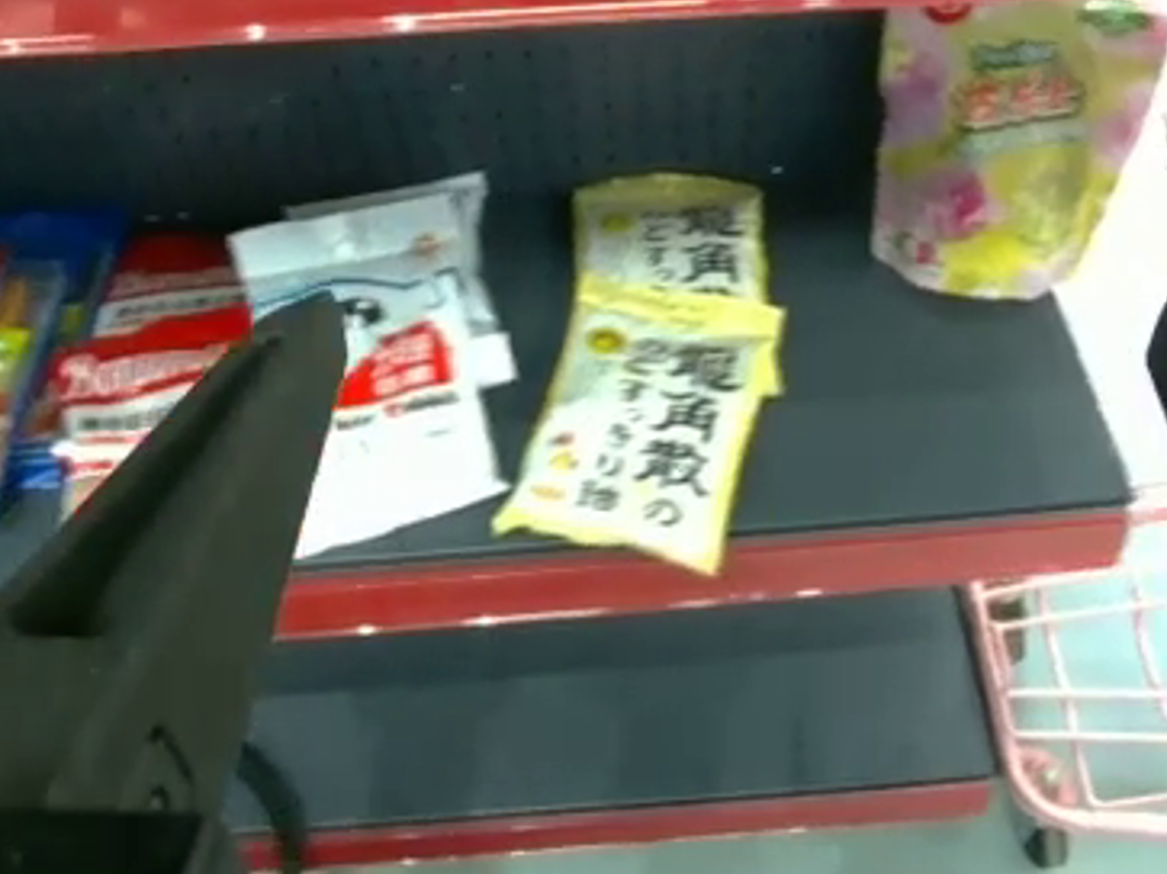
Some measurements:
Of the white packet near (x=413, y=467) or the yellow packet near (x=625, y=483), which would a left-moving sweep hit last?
The white packet
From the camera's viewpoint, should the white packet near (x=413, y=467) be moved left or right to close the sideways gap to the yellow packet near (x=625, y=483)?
Right
